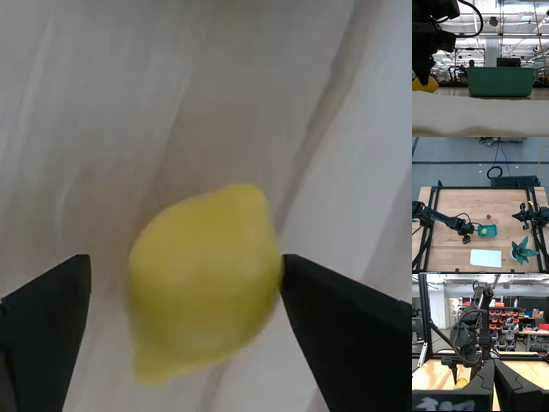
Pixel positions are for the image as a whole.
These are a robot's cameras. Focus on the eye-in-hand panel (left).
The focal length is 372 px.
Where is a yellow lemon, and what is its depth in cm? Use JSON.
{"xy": [204, 278], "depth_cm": 9.7}
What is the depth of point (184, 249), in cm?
9.9
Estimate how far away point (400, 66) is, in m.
0.13
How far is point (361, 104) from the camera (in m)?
0.13
